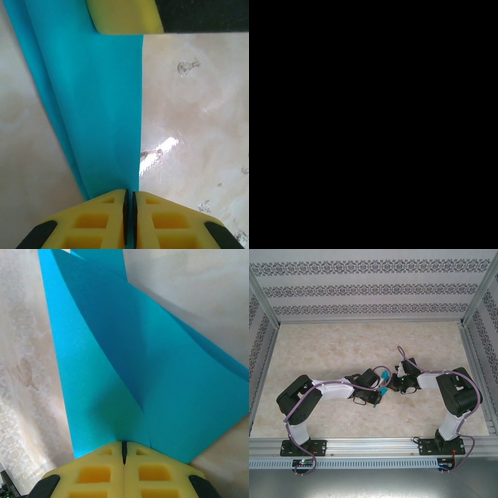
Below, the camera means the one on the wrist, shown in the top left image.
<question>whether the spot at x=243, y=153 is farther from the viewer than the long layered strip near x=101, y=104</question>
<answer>yes</answer>
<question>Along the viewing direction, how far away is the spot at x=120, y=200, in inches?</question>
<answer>3.1 inches</answer>
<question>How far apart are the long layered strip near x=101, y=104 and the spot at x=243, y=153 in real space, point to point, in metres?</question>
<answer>0.092 metres</answer>
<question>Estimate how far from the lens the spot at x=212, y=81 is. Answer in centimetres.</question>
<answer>11.1 centimetres</answer>
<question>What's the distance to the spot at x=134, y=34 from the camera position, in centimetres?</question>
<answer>9.4 centimetres</answer>
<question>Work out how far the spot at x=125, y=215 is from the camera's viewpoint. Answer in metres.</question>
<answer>0.082 metres</answer>
